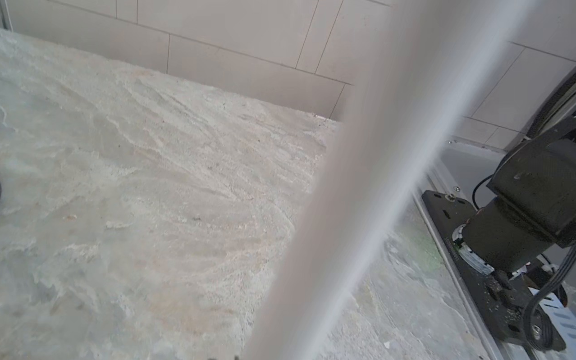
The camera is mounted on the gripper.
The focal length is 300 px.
What's the difference between how far the surface at <70, 72> is and how far the surface at <417, 94> is from the camera?
=> Subtracting the depth of the surface at <417, 94> from that of the surface at <70, 72> gives 36.6 cm.
Assess if the surface at <541, 89> is at a larger distance from the camera than the surface at <116, 272>. Yes or no?
=> Yes
Camera-to-surface at <302, 102> range?
=> The range from the camera to the surface at <302, 102> is 62.1 cm.
Compared to the surface at <94, 250>, how much farther from the lens is the surface at <393, 258>?
=> The surface at <393, 258> is more remote from the camera than the surface at <94, 250> by 13.3 cm.
For the log: distance between the surface at <393, 258> and the surface at <302, 102>?
=> Straight-line distance, the surface at <393, 258> to the surface at <302, 102>: 35.5 cm.
Estimate the true distance between the surface at <541, 89> and the surface at <94, 250>.
=> The surface at <94, 250> lies at a distance from the surface at <541, 89> of about 76.8 cm.
